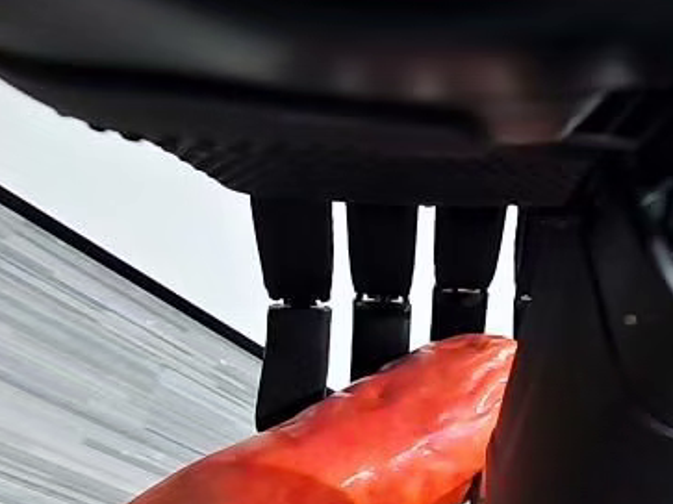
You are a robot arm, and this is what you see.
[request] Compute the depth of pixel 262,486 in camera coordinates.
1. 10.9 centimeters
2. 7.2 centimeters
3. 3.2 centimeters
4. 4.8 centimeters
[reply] 1. 10.9 centimeters
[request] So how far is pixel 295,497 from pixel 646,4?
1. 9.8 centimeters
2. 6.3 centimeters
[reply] 1. 9.8 centimeters
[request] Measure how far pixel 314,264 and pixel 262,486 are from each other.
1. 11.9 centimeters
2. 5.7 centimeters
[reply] 2. 5.7 centimeters
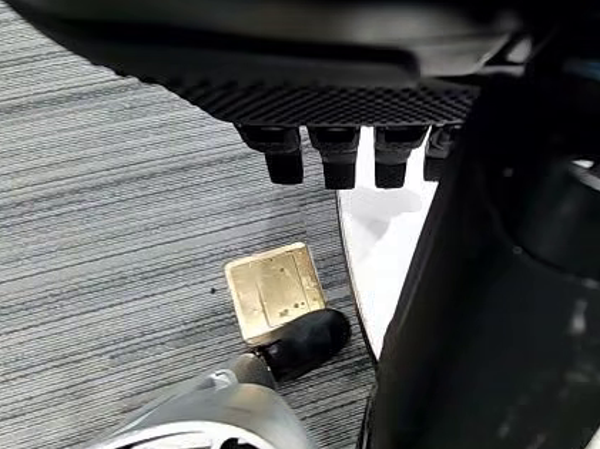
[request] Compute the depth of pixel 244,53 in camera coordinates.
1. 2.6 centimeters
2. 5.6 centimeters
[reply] 2. 5.6 centimeters
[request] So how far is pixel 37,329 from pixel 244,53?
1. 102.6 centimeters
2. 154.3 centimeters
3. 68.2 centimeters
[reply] 3. 68.2 centimeters
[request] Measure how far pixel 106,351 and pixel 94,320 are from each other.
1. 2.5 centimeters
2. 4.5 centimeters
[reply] 2. 4.5 centimeters
